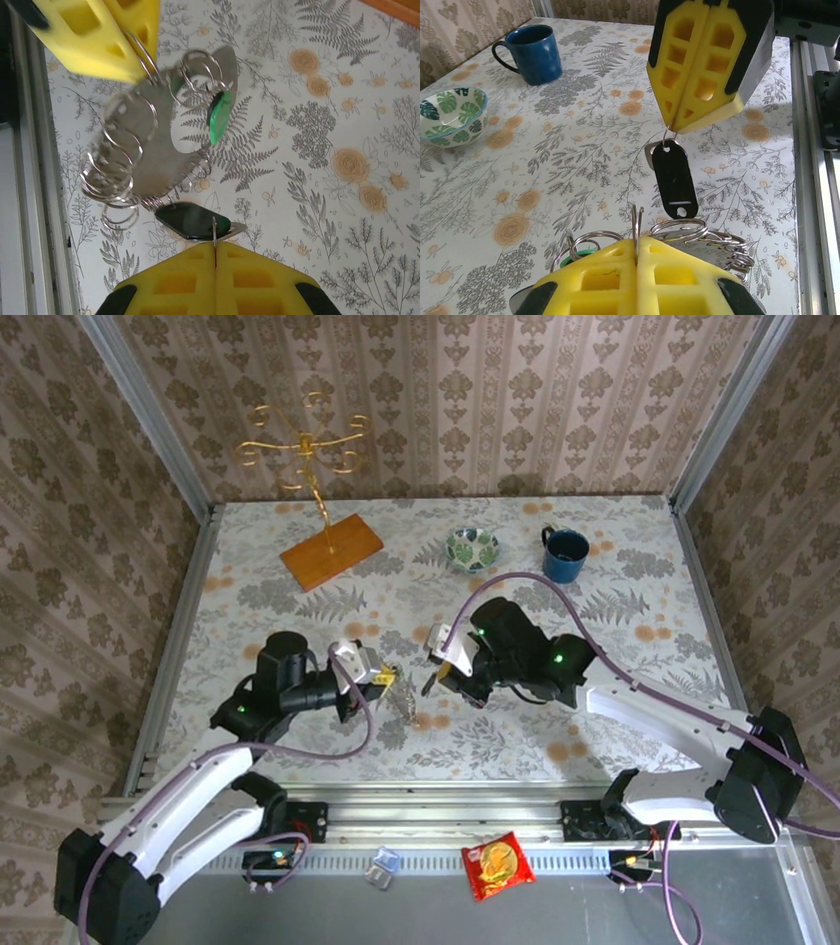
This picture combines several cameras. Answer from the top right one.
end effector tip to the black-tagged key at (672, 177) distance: 2.5 inches
